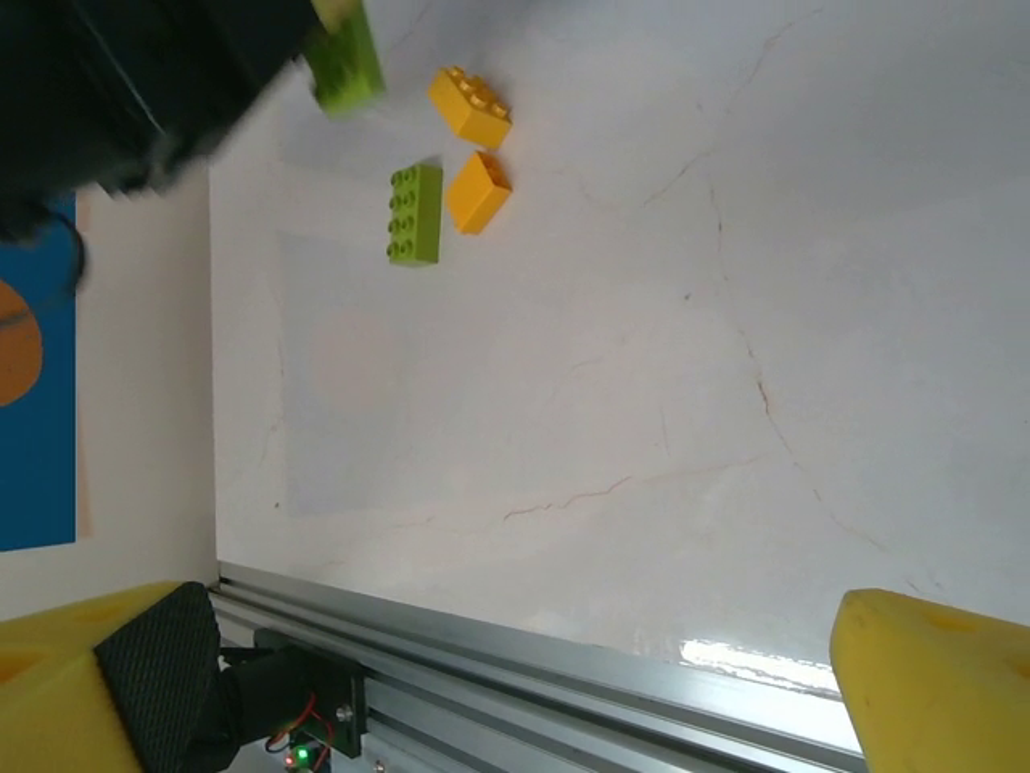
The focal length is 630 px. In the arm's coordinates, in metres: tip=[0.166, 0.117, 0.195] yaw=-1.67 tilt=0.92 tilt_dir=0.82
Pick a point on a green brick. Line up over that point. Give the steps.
Green brick: pixel (416, 197)
Spot straight below the gripper: (900, 495)
Error right in the picture: about -0.274 m
Error up in the picture: about 0.168 m
Picture right, in the arm's axes = (cos(yaw), sin(yaw)) = (cos(-1.67), sin(-1.67)) = (-0.099, -0.995)
Picture up, in the arm's axes = (-sin(yaw), cos(yaw)) = (0.995, -0.099)
Move = error right * picture right + error up * picture up = -0.274 * (-0.099, -0.995) + 0.168 * (0.995, -0.099) = (0.194, 0.256) m
Goal = tip + move = (0.166, 0.117) + (0.194, 0.256) = (0.360, 0.373) m
Length of the move = sqrt(0.194^2 + 0.256^2) = 0.321 m
Lined up already (within 0.02 m)? 0.321 >= 0.02, so no
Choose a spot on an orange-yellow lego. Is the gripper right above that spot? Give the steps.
Orange-yellow lego: pixel (480, 186)
Spot straight below the gripper: (900, 495)
Error right in the picture: about -0.212 m
Error up in the picture: about 0.160 m
Picture right, in the arm's axes = (cos(yaw), sin(yaw)) = (cos(-1.67), sin(-1.67)) = (-0.099, -0.995)
Picture up, in the arm's axes = (-sin(yaw), cos(yaw)) = (0.995, -0.099)
Move = error right * picture right + error up * picture up = -0.212 * (-0.099, -0.995) + 0.160 * (0.995, -0.099) = (0.180, 0.195) m
Goal = tip + move = (0.166, 0.117) + (0.180, 0.195) = (0.346, 0.312) m
Length of the move = sqrt(0.180^2 + 0.195^2) = 0.265 m
Lined up (within 0.02 m)? 0.265 >= 0.02, so no
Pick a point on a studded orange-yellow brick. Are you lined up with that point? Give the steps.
Studded orange-yellow brick: pixel (462, 97)
Spot straight below the gripper: (900, 495)
Error right in the picture: about -0.210 m
Error up in the picture: about 0.207 m
Picture right, in the arm's axes = (cos(yaw), sin(yaw)) = (cos(-1.67), sin(-1.67)) = (-0.099, -0.995)
Picture up, in the arm's axes = (-sin(yaw), cos(yaw)) = (0.995, -0.099)
Move = error right * picture right + error up * picture up = -0.210 * (-0.099, -0.995) + 0.207 * (0.995, -0.099) = (0.227, 0.188) m
Goal = tip + move = (0.166, 0.117) + (0.227, 0.188) = (0.393, 0.305) m
Length of the move = sqrt(0.227^2 + 0.188^2) = 0.295 m
Lined up (within 0.02 m)? 0.295 >= 0.02, so no
